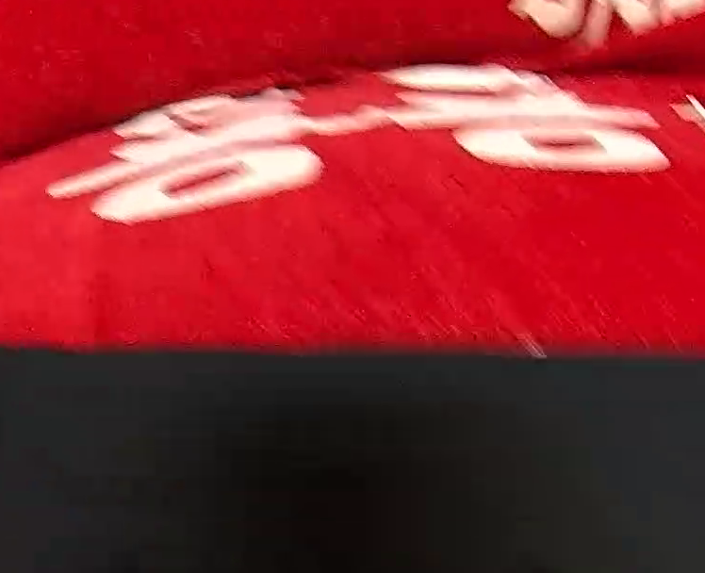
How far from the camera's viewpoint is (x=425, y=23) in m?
0.388

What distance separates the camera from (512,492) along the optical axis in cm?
12.7

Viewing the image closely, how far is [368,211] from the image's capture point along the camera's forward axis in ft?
0.840

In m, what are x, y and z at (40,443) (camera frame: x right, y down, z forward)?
(-0.088, 0.040, 0.142)

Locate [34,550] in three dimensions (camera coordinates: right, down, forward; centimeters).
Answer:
(-8.0, 6.2, 11.8)

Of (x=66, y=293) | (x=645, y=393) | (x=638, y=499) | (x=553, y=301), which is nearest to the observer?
(x=638, y=499)

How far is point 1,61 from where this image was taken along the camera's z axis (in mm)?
349

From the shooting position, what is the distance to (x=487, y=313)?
0.647ft

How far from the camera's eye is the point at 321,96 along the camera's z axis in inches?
15.20

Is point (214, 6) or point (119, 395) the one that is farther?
point (214, 6)

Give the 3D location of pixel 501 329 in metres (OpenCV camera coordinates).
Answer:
(0.050, 0.013, 0.191)

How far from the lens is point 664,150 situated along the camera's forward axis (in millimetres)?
314

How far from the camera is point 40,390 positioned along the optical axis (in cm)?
15.6

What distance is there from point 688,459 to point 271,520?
11.0cm

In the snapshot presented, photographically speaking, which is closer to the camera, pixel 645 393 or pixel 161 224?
pixel 645 393

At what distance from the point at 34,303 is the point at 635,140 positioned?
13.39 inches

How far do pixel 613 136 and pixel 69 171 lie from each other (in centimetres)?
34.7

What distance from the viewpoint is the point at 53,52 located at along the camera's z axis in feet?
1.169

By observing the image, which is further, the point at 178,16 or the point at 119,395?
the point at 178,16

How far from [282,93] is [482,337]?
0.282 metres

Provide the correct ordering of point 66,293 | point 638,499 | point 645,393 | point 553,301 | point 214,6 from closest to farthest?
point 638,499 < point 645,393 < point 553,301 < point 66,293 < point 214,6

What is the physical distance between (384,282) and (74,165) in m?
0.265

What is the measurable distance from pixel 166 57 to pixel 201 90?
0.040 meters
